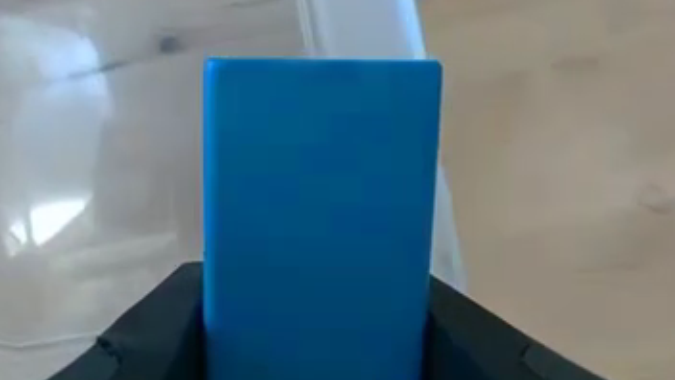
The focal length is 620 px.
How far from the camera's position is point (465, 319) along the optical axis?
0.282 feet

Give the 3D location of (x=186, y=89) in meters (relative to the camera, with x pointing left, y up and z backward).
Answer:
(0.042, 0.028, -0.168)

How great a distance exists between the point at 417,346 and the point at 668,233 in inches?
5.22

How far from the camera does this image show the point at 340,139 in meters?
0.079

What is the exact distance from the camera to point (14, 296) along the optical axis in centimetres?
17.1

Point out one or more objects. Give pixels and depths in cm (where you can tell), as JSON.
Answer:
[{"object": "clear plastic bin", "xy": [8, 142]}, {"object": "blue block", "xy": [323, 269], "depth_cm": 8.1}, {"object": "wooden counter", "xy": [622, 87], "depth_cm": 18.2}]

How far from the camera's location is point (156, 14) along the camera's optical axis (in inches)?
6.46

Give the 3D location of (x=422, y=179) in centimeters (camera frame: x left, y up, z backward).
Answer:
(-1.0, 0.1, -8.1)

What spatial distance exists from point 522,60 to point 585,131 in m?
0.027

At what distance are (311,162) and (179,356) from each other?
2.9cm

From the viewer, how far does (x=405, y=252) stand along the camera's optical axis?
0.082m

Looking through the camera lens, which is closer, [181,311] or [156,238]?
[181,311]

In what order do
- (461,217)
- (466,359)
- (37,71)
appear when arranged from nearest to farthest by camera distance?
(466,359)
(37,71)
(461,217)

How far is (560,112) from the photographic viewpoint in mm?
181

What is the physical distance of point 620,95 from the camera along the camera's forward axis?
182 mm

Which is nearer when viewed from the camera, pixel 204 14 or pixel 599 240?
pixel 204 14

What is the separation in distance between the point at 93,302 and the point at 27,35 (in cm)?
7.8

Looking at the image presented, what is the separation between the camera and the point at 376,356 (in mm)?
83
